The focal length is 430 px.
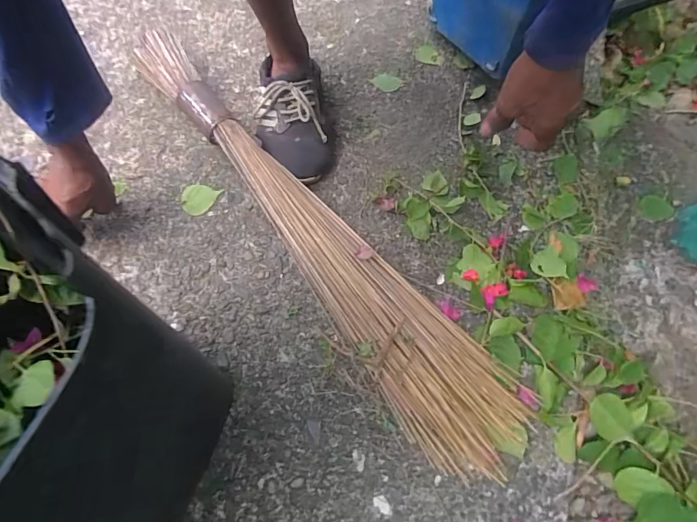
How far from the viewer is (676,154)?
2.263 ft

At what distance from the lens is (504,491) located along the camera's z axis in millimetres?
499

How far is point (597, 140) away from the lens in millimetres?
698

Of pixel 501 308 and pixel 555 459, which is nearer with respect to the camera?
pixel 555 459

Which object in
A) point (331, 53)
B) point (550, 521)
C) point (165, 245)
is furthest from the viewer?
point (331, 53)

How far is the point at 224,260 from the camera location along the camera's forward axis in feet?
1.909

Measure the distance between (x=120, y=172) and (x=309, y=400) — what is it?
0.435 m

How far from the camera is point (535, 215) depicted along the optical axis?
63.8 cm

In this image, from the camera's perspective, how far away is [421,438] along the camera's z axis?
503 millimetres

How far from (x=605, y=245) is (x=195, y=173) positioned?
0.608m

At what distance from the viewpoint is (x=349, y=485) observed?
1.597ft

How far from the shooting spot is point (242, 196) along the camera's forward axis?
0.624 metres

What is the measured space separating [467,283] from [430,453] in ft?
0.730

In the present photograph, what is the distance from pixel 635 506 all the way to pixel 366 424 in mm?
342

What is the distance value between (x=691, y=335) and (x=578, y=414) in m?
0.218

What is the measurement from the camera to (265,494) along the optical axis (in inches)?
18.81

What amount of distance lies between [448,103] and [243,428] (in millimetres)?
588

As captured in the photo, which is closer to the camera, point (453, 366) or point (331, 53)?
point (453, 366)

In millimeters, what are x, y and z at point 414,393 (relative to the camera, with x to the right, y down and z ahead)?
(77, 157, 507)

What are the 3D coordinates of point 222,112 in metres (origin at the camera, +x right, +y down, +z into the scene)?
(-0.188, -0.221, 0.621)

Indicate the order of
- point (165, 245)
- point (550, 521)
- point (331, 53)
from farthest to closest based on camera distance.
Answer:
1. point (331, 53)
2. point (165, 245)
3. point (550, 521)

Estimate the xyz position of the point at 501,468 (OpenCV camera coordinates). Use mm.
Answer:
(170, 233, 486)
